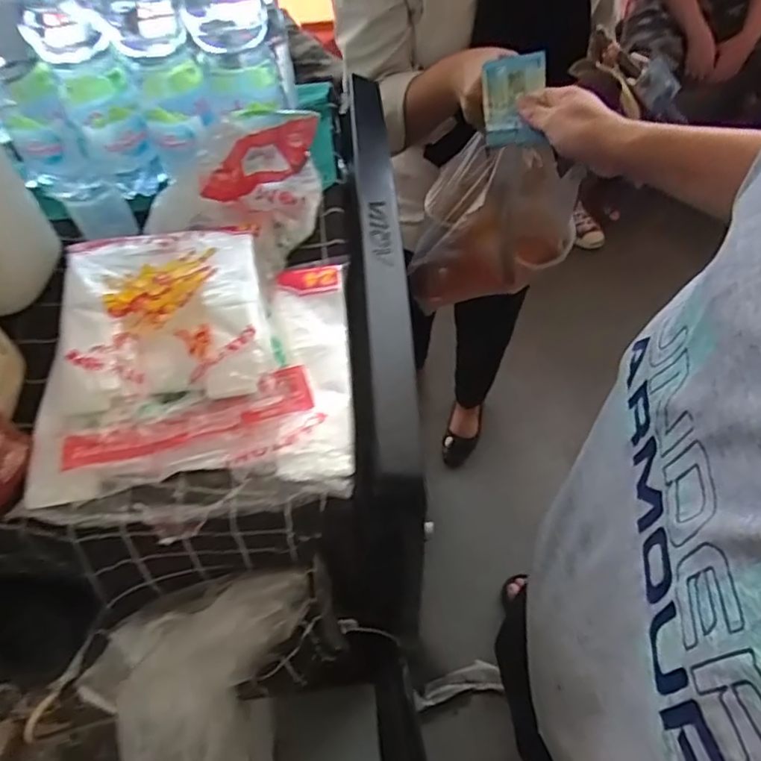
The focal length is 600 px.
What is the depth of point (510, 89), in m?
0.61
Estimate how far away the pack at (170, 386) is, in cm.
48.0
